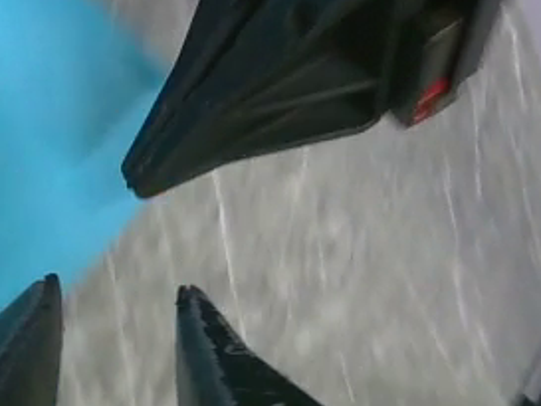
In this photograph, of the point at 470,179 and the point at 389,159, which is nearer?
the point at 389,159

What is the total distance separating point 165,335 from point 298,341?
95mm

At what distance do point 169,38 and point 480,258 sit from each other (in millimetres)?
311

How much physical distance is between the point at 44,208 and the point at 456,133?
0.36 m

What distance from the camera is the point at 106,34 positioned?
0.35 metres

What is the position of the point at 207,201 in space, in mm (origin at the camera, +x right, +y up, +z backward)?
(-32, 1, -387)

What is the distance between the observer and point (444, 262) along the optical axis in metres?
0.55

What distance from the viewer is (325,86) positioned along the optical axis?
0.738 ft

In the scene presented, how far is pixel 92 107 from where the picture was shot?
33.6 cm

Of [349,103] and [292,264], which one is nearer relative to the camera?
[349,103]

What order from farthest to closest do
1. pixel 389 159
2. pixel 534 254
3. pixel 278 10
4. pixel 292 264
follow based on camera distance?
1. pixel 534 254
2. pixel 389 159
3. pixel 292 264
4. pixel 278 10

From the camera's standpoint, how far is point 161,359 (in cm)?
35.0

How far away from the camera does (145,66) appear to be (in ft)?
1.20

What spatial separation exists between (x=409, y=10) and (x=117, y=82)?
183mm

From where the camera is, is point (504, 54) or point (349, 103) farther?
point (504, 54)

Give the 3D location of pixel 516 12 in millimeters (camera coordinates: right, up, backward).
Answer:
(208, 164, -706)

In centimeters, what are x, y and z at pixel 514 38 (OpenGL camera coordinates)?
(20.3, 13.9, -69.4)

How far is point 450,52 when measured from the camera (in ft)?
0.70

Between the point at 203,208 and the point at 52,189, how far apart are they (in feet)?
0.30

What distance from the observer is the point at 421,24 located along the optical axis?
20.3 centimetres

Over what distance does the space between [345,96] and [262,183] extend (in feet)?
0.63

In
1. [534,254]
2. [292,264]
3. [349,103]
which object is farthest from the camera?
[534,254]

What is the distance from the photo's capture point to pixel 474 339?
1.852 ft
